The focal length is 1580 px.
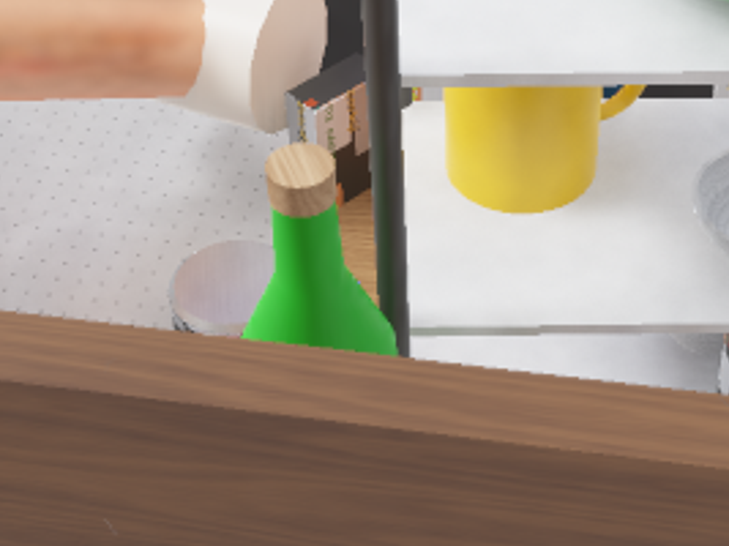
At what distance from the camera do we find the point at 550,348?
99.8 centimetres

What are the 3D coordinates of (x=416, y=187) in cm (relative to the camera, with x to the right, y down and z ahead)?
(2.9, -4.8, 87.4)

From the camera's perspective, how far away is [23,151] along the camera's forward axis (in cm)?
117.5

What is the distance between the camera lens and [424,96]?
3.327ft

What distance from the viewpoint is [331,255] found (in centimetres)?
70.6

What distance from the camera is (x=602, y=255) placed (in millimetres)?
829

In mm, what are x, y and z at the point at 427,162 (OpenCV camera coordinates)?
(35, -62, 889)

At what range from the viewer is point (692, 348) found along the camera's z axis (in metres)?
0.964

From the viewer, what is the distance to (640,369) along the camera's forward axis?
981mm

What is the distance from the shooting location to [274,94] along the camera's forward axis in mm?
1055

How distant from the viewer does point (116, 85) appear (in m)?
0.996
